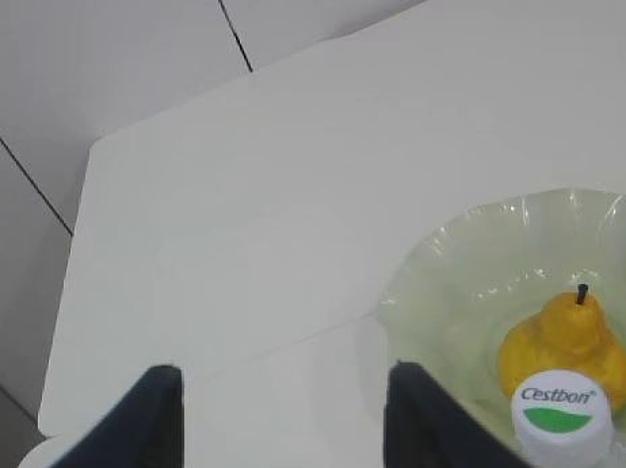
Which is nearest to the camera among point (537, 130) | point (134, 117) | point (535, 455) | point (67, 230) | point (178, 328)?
point (535, 455)

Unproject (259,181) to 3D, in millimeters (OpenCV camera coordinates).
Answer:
(-64, -62, 786)

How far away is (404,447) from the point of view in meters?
0.105

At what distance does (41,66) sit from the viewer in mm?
973

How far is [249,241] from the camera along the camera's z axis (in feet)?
2.298

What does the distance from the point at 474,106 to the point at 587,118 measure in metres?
0.124

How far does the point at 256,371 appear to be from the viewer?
554 mm

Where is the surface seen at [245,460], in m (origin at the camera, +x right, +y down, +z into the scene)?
(-0.050, 0.167, 0.489)

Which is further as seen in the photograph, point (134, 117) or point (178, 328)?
point (134, 117)

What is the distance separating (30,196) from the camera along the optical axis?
42.76 inches

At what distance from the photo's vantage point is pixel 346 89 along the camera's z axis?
0.889 m

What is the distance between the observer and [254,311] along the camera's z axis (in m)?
0.611

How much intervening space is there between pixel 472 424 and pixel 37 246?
1.161 m

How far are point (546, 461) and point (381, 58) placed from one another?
0.753 meters

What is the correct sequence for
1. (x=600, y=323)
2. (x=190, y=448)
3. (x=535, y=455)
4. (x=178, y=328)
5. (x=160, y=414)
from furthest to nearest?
(x=178, y=328), (x=190, y=448), (x=600, y=323), (x=535, y=455), (x=160, y=414)

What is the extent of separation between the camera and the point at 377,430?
0.472 m

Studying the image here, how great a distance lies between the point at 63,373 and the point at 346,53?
1.964 ft

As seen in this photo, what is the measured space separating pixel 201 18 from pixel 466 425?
0.972 meters

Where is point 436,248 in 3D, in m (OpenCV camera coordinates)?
(0.094, 0.011, 0.516)

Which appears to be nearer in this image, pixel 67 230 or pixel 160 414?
pixel 160 414

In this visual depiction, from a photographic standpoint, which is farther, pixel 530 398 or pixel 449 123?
pixel 449 123

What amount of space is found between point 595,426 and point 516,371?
0.180 meters

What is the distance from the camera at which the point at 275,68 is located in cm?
102.6
